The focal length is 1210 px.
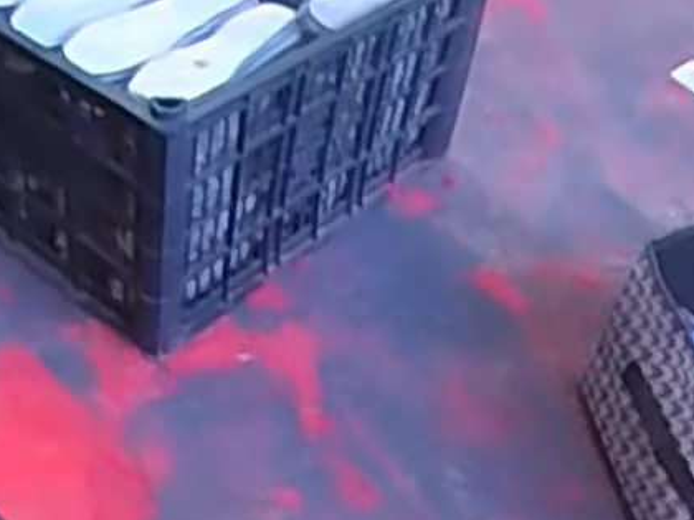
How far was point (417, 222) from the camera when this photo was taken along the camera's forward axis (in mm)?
1353

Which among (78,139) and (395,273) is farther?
(395,273)

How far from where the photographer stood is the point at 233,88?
3.330 feet

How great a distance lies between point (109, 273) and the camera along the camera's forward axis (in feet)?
3.759

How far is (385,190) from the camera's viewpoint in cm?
135.7

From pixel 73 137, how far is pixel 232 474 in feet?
1.105

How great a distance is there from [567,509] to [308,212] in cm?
39.9

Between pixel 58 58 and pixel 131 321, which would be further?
pixel 131 321

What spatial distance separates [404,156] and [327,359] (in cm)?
27.0

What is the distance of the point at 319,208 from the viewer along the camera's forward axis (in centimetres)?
126.0

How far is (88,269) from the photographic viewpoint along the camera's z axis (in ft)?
3.854

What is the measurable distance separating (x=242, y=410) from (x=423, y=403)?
198 mm

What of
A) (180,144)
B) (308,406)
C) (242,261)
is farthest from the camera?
(242,261)

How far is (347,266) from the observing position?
1297 mm

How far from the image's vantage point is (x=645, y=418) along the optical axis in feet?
3.478

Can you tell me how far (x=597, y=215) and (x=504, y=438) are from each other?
0.350 metres

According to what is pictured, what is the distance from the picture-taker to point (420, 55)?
1250mm

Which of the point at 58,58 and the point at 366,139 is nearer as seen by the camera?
the point at 58,58

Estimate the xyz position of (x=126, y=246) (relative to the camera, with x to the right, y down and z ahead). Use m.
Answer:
(-0.201, -0.012, 1.090)

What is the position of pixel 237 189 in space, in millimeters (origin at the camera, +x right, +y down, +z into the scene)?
(-103, -67, 1127)

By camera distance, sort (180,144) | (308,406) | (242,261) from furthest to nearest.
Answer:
(242,261), (308,406), (180,144)

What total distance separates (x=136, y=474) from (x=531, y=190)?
585 millimetres

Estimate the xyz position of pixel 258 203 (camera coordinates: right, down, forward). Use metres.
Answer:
(-0.087, -0.055, 1.178)
